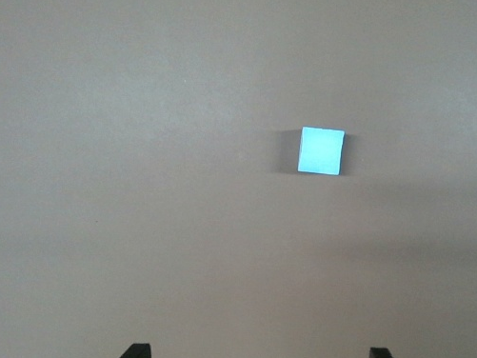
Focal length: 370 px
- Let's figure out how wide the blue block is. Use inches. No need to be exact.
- approximately 2 inches
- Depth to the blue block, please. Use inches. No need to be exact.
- approximately 20 inches
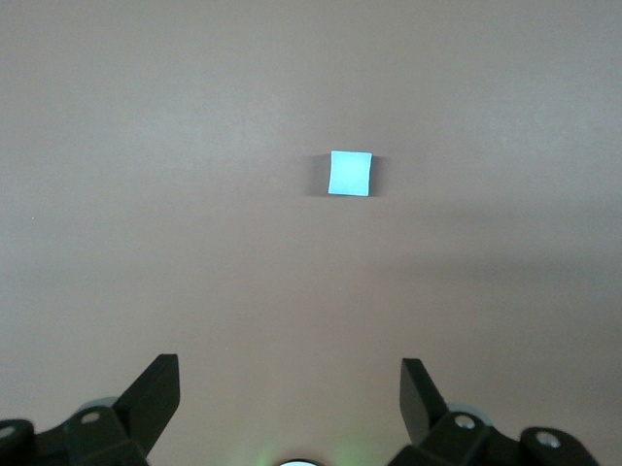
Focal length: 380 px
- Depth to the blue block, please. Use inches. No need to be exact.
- approximately 21 inches
